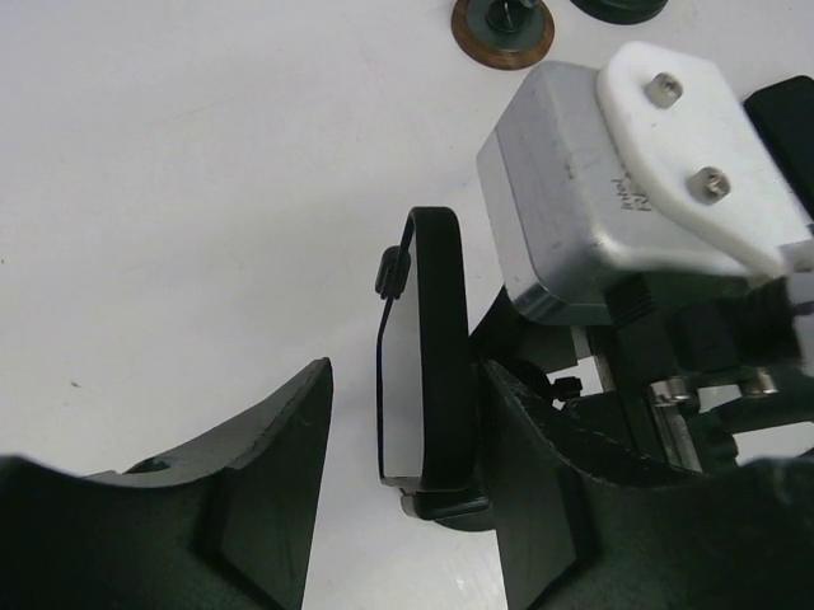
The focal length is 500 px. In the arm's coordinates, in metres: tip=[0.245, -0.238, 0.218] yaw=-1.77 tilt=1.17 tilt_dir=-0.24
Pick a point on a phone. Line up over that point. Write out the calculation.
Phone: pixel (441, 386)
Where the gripper would land: (381, 421)
Offset right in the image: about 0.008 m
Offset up in the image: about -0.008 m (measured parallel to the ground, though from here the point appears above the landing spot)
Image right, in the arm's axes = (cos(yaw), sin(yaw)) = (cos(-1.77), sin(-1.77)) = (-0.198, -0.980)
Image up, in the arm's axes = (-sin(yaw), cos(yaw)) = (0.980, -0.198)
Move = offset right * image right + offset up * image up = 0.008 * (-0.198, -0.980) + (-0.008) * (0.980, -0.198) = (-0.009, -0.006) m
New position = tip + move = (0.245, -0.238) + (-0.009, -0.006) = (0.236, -0.244) m
Length of the move = sqrt((-0.009)^2 + (-0.006)^2) = 0.011 m
Lined up to begin with (within 0.02 m)? 0.011 < 0.02, so yes
